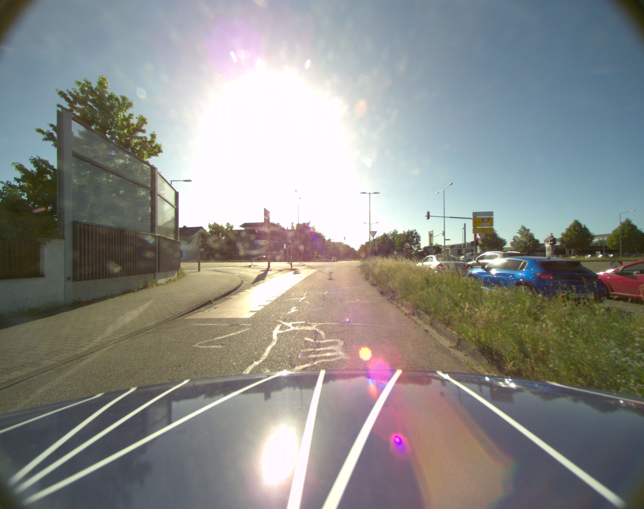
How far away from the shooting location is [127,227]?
29.3 ft

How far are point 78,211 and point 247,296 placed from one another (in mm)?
6218

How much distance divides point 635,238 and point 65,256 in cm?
9400

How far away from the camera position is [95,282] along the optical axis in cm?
728

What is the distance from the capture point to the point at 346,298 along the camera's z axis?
8670 mm

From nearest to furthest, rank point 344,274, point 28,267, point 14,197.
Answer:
point 28,267, point 14,197, point 344,274

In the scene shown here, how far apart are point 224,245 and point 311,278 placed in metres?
54.0

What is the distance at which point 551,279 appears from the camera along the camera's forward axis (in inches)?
237

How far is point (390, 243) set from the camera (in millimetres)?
74728

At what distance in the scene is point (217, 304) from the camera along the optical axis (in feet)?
27.0

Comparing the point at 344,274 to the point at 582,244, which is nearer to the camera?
the point at 344,274

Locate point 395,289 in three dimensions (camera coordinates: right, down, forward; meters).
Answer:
(2.55, 1.16, 7.98)

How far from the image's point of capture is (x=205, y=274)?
1859 cm

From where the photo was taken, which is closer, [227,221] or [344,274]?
[344,274]

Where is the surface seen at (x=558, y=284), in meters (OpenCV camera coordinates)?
(6.12, 0.72, 5.90)

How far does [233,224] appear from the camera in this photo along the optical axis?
204ft

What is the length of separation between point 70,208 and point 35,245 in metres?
1.37

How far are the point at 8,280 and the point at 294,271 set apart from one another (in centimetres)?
1635

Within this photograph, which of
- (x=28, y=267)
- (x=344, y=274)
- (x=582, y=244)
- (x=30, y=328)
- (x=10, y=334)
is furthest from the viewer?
(x=582, y=244)

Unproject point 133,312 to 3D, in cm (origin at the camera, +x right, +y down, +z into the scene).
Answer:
(-558, 161, 664)

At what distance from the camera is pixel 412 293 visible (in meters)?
7.09

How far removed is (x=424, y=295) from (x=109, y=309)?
953 centimetres

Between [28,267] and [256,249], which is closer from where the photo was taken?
[28,267]
